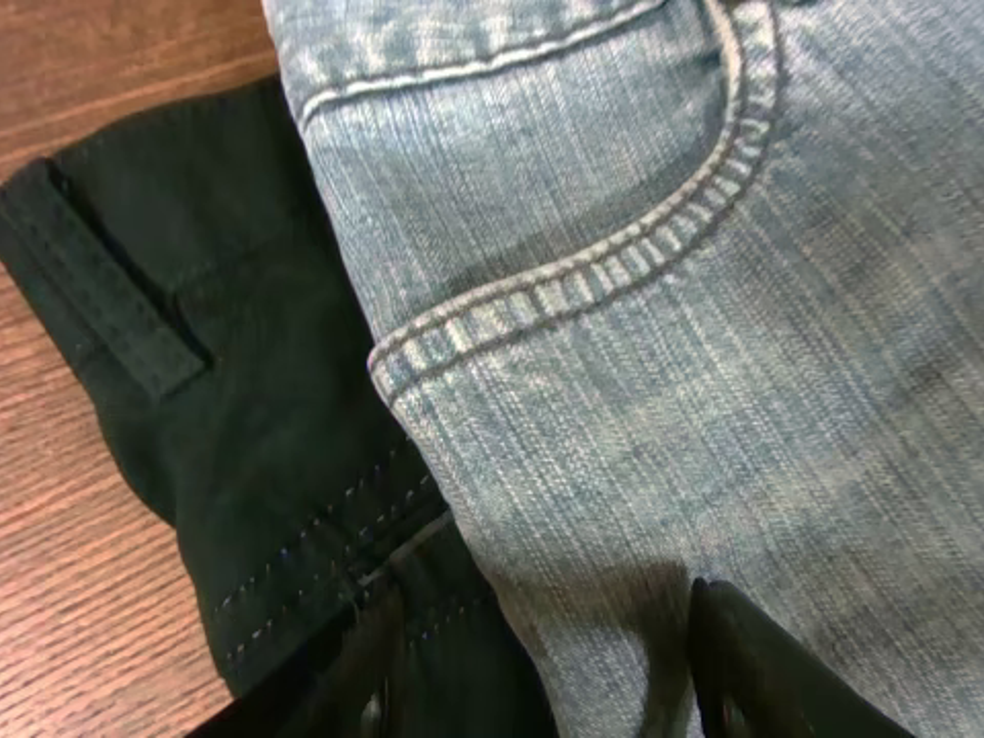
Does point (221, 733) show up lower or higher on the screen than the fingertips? lower
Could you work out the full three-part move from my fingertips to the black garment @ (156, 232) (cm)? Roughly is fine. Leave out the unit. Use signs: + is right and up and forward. (-8, +4, +5)
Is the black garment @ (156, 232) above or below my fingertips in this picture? above
